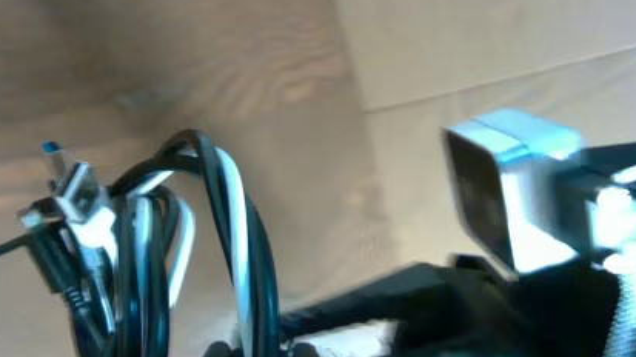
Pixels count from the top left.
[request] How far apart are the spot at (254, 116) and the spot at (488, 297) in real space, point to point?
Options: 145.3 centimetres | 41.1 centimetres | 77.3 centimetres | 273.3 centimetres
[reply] 41.1 centimetres
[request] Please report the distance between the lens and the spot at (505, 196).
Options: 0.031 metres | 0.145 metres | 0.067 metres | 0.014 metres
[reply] 0.145 metres
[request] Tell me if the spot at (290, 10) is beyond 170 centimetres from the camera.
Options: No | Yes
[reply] No
